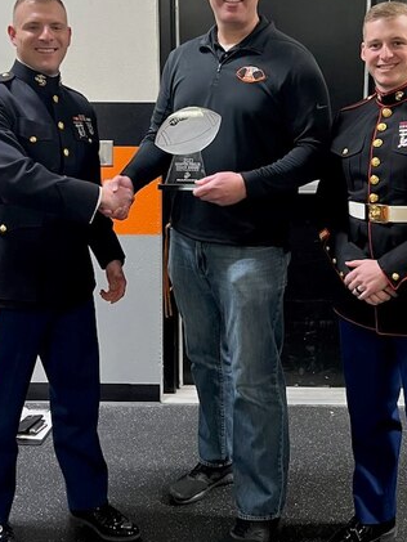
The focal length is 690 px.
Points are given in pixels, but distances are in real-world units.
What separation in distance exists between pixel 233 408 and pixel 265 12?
1.70 m

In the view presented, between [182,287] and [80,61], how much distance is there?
4.05ft

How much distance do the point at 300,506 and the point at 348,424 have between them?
64 centimetres

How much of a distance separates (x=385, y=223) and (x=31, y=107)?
101 cm

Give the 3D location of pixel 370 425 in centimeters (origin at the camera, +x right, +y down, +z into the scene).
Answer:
(46, 42, 195)

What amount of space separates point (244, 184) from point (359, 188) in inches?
12.0

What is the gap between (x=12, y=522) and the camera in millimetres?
2297

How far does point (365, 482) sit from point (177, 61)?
4.43 feet

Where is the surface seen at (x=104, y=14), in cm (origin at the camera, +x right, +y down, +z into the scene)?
(-41, -106, 276)

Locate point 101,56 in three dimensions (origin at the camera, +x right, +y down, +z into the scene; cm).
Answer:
(-43, -89, 280)

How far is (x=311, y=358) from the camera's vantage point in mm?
3183

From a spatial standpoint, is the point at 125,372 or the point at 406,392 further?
the point at 125,372

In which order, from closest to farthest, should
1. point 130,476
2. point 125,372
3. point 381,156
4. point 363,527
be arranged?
1. point 381,156
2. point 363,527
3. point 130,476
4. point 125,372

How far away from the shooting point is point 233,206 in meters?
1.92

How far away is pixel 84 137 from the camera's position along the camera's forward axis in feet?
6.59

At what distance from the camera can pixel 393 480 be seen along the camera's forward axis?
204 cm

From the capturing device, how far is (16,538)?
86.5 inches

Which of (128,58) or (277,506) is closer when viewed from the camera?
(277,506)

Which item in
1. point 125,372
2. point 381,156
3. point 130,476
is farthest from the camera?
point 125,372

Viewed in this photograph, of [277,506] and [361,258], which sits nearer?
[361,258]

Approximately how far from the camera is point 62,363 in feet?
6.72

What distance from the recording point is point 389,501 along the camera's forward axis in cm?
207

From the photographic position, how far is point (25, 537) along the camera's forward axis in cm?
221
